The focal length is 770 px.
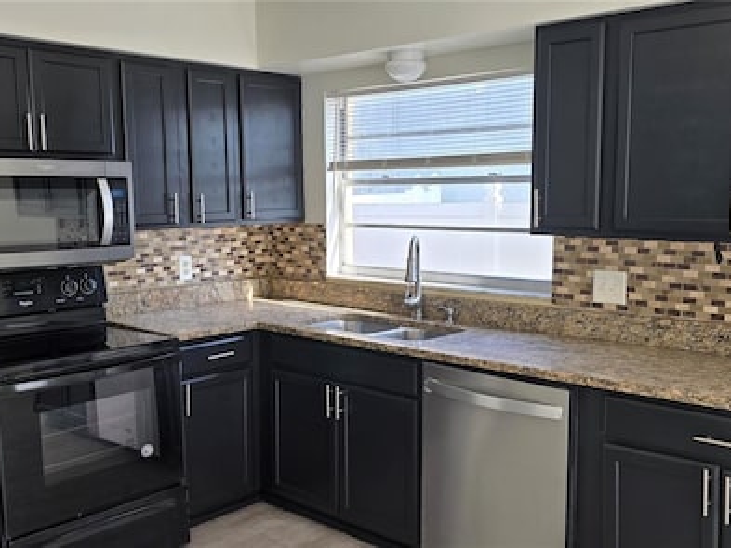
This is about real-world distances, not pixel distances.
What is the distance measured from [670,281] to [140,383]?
199 cm

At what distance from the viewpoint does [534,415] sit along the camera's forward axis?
8.15ft

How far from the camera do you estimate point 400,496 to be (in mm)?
2920

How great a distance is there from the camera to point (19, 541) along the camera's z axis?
2614 mm

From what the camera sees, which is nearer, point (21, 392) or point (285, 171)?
point (21, 392)

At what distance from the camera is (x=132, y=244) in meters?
3.17

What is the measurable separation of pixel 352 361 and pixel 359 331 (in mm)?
505

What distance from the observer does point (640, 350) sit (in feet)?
8.94

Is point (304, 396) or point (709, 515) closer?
point (709, 515)

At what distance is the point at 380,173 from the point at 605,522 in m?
1.97

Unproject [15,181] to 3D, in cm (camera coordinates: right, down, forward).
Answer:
(-129, -34, 282)

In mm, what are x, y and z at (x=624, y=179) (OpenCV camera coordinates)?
(845, -310, 2521)

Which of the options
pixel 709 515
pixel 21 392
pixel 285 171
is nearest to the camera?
pixel 709 515

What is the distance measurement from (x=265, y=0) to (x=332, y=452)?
6.84 ft

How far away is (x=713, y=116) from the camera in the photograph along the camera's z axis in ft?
7.62

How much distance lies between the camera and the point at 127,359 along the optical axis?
9.33 ft

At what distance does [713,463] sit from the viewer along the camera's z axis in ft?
7.06

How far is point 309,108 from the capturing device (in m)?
3.90

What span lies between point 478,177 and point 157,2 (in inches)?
61.7

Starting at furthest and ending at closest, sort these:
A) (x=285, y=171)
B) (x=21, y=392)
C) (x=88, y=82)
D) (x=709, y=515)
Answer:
(x=285, y=171), (x=88, y=82), (x=21, y=392), (x=709, y=515)

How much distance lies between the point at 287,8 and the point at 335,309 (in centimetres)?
142

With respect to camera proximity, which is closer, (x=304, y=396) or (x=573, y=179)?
(x=573, y=179)

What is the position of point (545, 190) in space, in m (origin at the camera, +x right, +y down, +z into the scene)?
(0.64, -0.30, 2.73)
